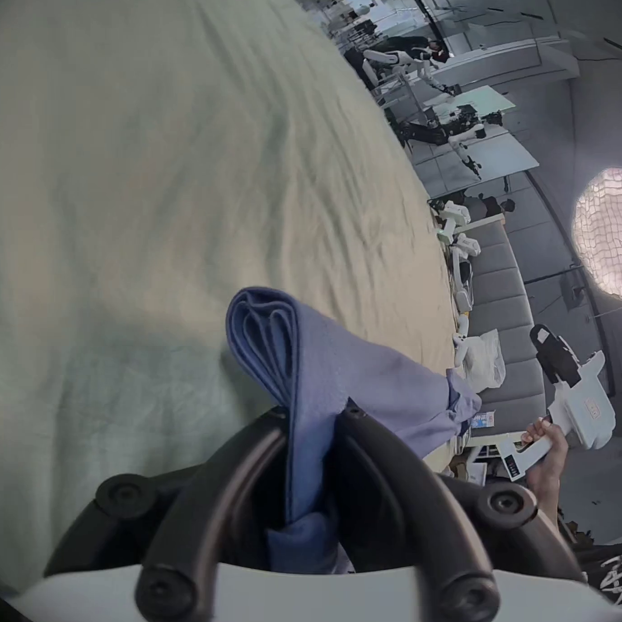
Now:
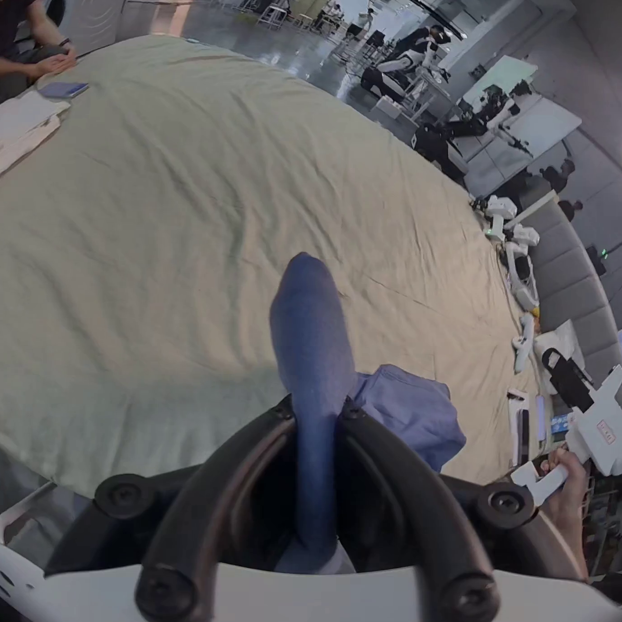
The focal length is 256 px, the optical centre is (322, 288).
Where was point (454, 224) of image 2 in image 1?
[421, 215]
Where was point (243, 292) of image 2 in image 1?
[281, 205]
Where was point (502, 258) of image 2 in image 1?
[447, 259]
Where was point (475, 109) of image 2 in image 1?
[442, 121]
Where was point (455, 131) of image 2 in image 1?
[416, 134]
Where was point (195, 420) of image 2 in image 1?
[209, 422]
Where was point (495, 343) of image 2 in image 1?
[446, 335]
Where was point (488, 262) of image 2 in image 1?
[440, 259]
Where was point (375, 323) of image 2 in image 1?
[388, 290]
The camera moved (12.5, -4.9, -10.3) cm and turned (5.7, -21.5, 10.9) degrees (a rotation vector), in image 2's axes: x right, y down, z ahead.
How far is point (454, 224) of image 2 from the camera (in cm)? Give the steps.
In image 1: (421, 215)
Lens distortion: too large to triangulate
Estimated depth ≈ 75.1 cm
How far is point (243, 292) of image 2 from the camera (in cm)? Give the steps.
In image 1: (281, 205)
Lens distortion: small
Corrected for the turn = (281, 205) rotated by (-5.7, 21.5, -10.9) degrees = (365, 232)
Disparity in x = 365 − 243 = 122 px
Pixels from centre = 365 − 322 = 43 px
Depth = (focal length × move right − pixels from centre × move ahead) ÷ disparity = (256 × 12.5 − 43 × (-10.3)) ÷ 122 = (3200 − (-442.9)) ÷ 122 = 3642.9 ÷ 122 = 29.9 cm
